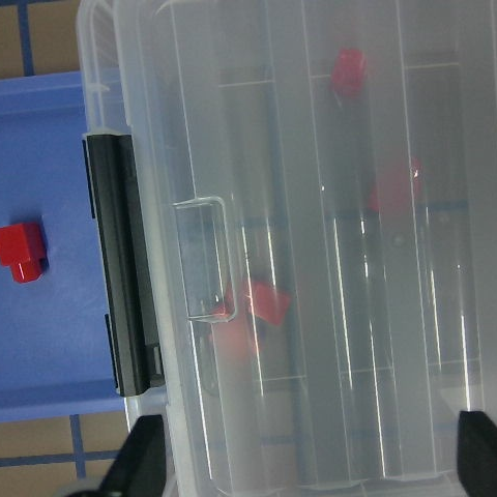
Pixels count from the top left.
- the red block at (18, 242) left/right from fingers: left 10in
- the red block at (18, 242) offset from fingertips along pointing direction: 13in
